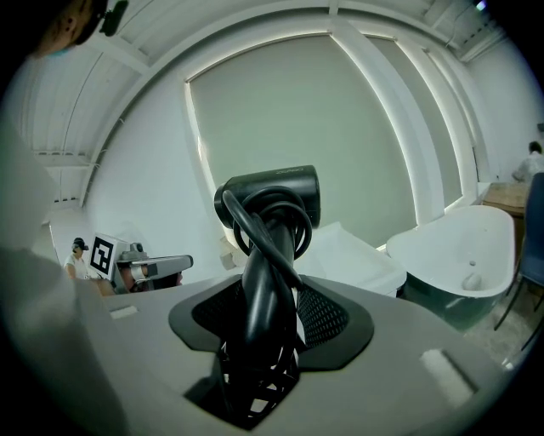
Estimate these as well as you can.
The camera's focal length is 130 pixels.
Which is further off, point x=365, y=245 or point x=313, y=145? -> Point x=313, y=145 is the farther one.
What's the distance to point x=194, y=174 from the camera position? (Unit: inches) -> Roughly 30.8 inches from the viewpoint.
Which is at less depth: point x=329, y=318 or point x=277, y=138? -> Point x=329, y=318, by the look of it.
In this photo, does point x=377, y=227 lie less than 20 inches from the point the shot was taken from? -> no
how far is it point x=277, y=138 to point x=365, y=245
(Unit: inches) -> Close to 33.4 inches.
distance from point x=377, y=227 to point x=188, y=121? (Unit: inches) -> It's about 68.0 inches.
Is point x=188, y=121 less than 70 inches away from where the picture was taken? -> yes
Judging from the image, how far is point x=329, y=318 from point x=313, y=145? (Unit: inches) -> About 38.0 inches, straight-line.
